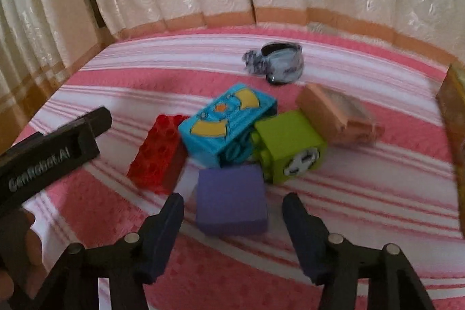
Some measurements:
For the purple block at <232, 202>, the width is 39 millimetres.
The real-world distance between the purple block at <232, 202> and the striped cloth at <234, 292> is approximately 54 millimetres.
